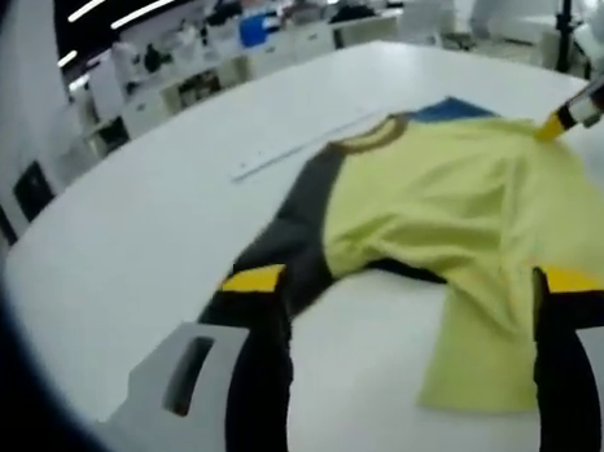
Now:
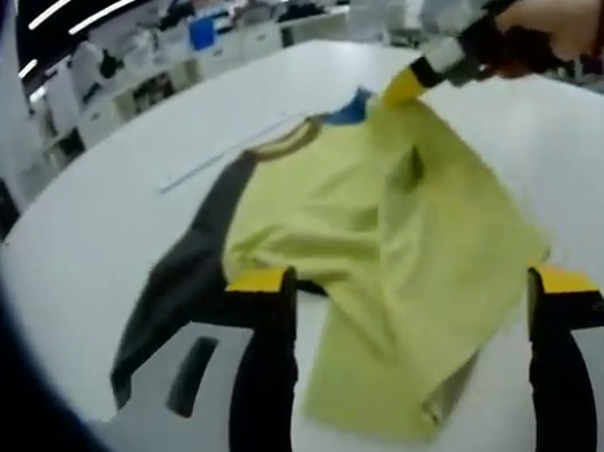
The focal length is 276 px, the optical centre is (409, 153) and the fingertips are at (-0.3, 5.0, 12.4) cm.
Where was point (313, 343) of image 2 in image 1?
[431, 327]
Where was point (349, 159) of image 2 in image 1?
[445, 155]
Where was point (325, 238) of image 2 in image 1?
[445, 227]
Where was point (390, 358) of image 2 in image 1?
[513, 336]
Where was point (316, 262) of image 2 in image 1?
[434, 249]
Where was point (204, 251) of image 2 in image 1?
[297, 241]
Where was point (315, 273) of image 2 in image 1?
[432, 261]
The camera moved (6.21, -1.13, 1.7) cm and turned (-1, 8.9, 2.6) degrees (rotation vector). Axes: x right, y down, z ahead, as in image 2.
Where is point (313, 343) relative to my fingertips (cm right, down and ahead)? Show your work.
Same point in image 1: (431, 327)
Lens distortion: too large to triangulate
Depth ≈ 15.0 cm
Right of the camera ≈ -6.8 cm
Down from the camera ≈ 13.3 cm
Offset = (right, down, depth) - fingertips = (-6.8, 13.3, 15.0) - (-0.3, 5.0, 12.4) = (-6.5, 8.3, 2.6) cm
Between the fingers? no
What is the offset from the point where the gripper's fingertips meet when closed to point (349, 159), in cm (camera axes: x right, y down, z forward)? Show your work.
Same point in image 1: (445, 155)
Lens distortion: small
With the camera's turn undone = (445, 155) rotated by (1, -8.9, -2.6) degrees = (402, 150)
Disparity in x = 402 - 349 = 53 px
Pixels from centre = 402 - 409 = -7 px
Depth = (focal length * move right - pixels from centre * move ahead) / disparity = (276 * 6.21 - (-7) * 1.7) / 53 = (1713.96 - (-11.9)) / 53 = 1725.86 / 53 = 32.6 cm
Right of the camera = (x - centre x) * depth / focal length = (349 - 409) * 32.6 / 276 = -7.1 cm
Down from the camera = (y - centre y) * depth / focal length = (159 - 153) * 32.6 / 276 = 0.7 cm
Offset = (right, down, depth) - fingertips = (-7.1, 0.7, 32.6) - (-0.3, 5.0, 12.4) = (-6.8, -4.3, 20.2) cm
Between the fingers? no
